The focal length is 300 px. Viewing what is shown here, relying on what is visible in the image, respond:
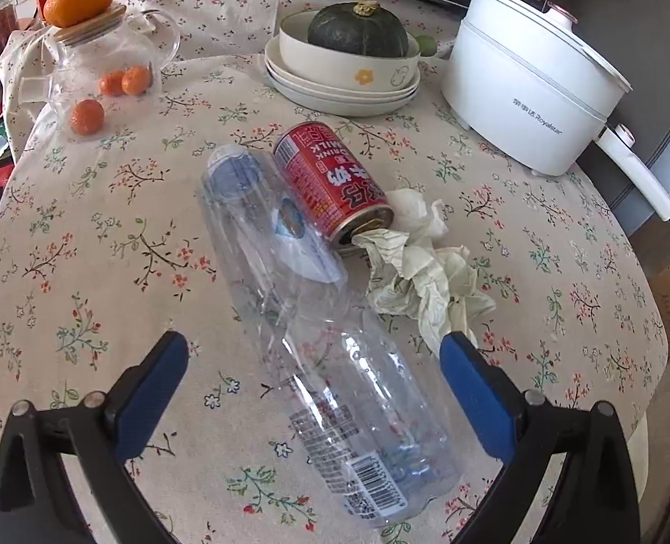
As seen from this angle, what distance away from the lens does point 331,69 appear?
0.223 metres

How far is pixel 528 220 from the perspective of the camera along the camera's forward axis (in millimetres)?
256

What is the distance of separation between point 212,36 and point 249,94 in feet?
0.538

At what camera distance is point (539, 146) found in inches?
10.09

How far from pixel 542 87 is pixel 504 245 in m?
0.166

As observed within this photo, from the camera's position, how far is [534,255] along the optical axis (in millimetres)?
236

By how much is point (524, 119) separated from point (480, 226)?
0.138 metres

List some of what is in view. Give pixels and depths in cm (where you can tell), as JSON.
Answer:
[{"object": "floral tablecloth", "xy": [104, 245], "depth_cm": 17.2}, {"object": "green squash", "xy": [357, 31], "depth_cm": 20.0}, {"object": "red milk-drink can", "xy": [330, 182], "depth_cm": 17.0}, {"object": "clear empty plastic bottle", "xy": [325, 333]}, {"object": "white electric pot", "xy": [532, 78], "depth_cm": 20.2}]

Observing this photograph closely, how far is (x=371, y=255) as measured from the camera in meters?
0.166

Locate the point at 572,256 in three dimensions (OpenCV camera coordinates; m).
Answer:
(0.253, -0.011, 0.248)

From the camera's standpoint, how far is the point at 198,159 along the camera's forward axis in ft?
0.732

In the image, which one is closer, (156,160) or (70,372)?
(70,372)

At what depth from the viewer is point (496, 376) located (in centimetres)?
8.2

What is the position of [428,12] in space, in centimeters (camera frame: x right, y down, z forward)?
(15.7, -39.7, 32.3)

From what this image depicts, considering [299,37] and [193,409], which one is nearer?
[193,409]

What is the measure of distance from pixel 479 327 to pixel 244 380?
0.512 feet

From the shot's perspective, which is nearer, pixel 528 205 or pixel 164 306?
pixel 164 306

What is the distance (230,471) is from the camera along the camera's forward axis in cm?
12.9
